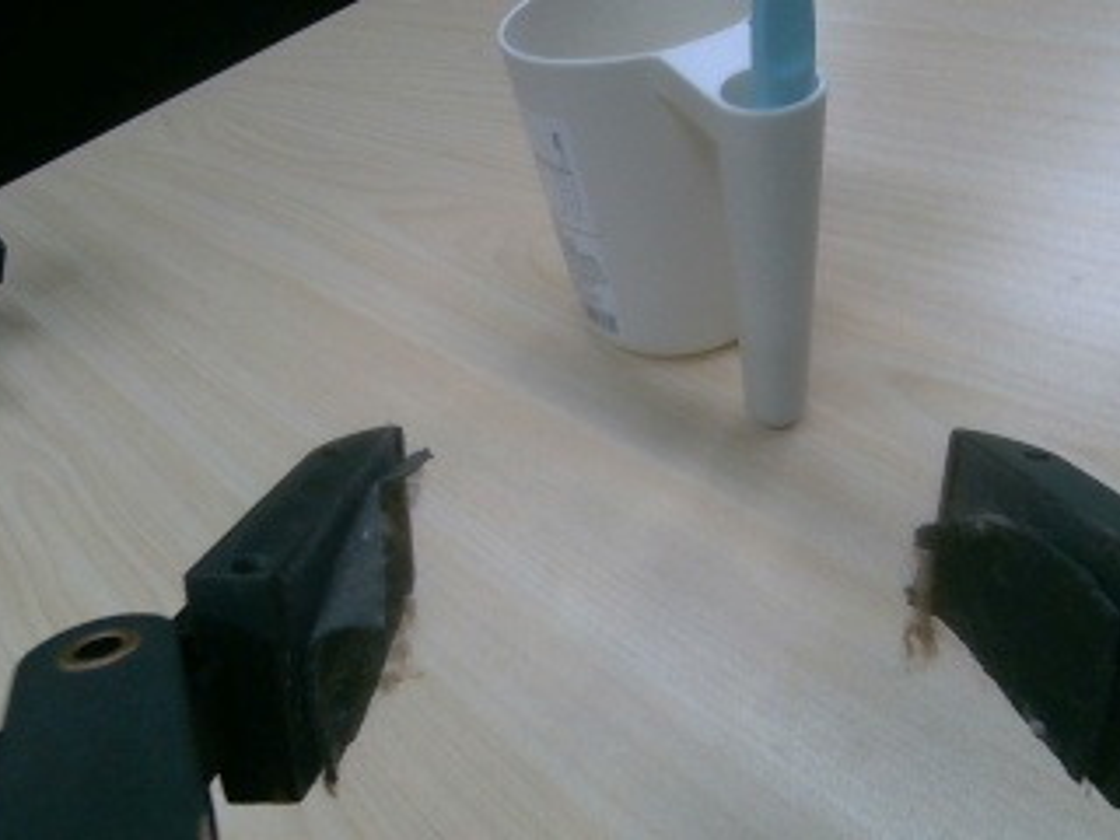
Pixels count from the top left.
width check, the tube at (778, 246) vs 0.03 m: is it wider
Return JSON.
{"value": false}
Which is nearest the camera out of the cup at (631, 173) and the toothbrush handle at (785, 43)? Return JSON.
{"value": "toothbrush handle"}
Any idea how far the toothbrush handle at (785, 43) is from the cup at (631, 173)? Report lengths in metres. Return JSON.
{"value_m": 0.061}
